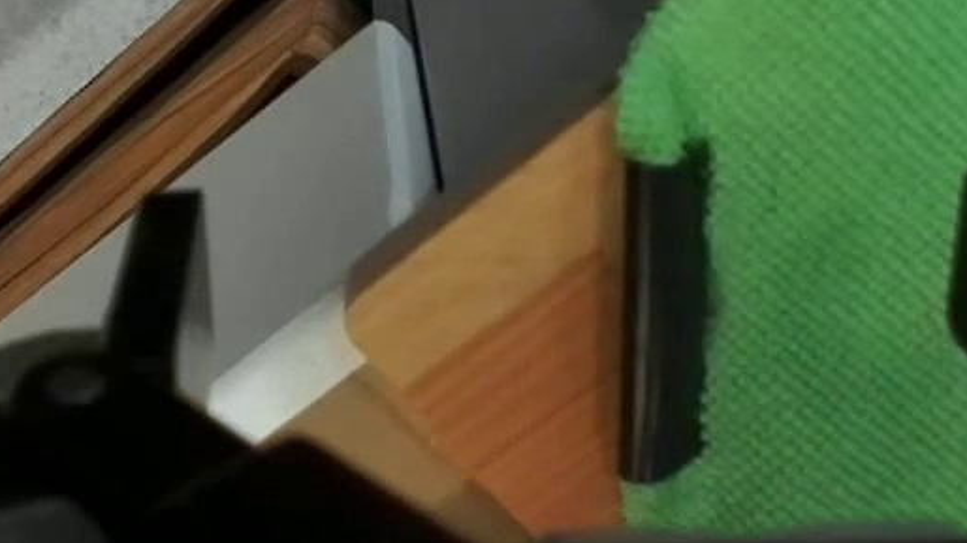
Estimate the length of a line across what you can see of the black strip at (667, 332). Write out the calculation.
Real size ≈ 4.7 cm
Edge pixels: (665, 480), (670, 166)
Size in pixels = √((670 - 665)² + (480 - 166)²) = 314 px
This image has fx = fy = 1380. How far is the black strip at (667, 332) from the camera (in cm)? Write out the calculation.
Depth = focal length · real size / size in pixels = 1380 · 4.7 / 314 = 20.7 cm
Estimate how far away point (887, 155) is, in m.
0.195
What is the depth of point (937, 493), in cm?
20.2
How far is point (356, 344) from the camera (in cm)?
20.5
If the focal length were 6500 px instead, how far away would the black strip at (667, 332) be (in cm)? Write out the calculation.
Depth = focal length · real size / size in pixels = 6500 · 4.7 / 314 = 97.3 cm
